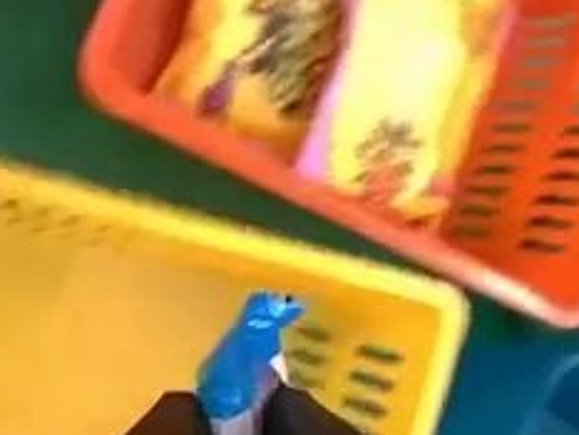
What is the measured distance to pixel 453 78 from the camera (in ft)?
0.800

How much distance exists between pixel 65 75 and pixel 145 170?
0.110 ft

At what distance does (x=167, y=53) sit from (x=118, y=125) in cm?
2.4

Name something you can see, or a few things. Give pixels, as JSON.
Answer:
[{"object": "blue-white wrapped candy", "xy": [252, 339]}]

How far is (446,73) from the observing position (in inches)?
9.38

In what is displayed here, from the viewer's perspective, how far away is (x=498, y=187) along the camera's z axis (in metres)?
0.261

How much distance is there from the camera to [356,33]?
0.218m

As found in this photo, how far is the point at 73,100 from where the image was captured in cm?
20.9

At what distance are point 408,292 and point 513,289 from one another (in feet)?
0.102

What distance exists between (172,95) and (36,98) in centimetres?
3.6

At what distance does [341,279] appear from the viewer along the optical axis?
190mm

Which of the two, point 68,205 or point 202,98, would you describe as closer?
point 68,205

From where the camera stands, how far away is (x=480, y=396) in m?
0.224

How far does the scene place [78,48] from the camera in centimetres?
20.9

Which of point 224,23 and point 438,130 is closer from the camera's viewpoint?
point 224,23

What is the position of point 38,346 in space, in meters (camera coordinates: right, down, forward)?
(-0.067, 0.034, 0.206)

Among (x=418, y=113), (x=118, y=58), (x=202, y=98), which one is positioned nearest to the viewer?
(x=118, y=58)

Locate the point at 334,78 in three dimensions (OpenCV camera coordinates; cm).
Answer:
(1.0, -3.5, 21.2)
